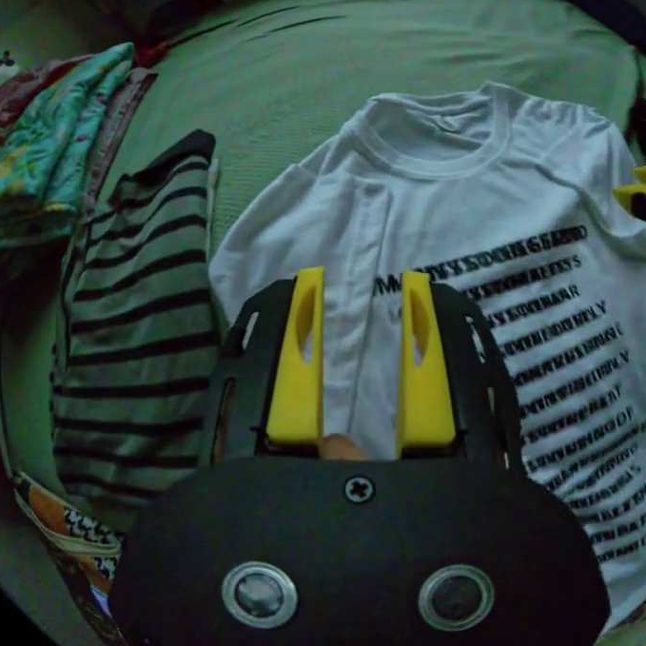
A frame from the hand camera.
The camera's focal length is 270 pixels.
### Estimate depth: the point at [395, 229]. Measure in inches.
7.8 inches

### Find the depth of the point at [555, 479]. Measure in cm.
14.5 centimetres

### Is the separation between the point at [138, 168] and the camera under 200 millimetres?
no

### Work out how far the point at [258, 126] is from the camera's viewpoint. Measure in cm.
26.0 centimetres

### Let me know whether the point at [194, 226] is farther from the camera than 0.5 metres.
no

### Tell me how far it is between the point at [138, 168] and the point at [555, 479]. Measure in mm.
626 millimetres

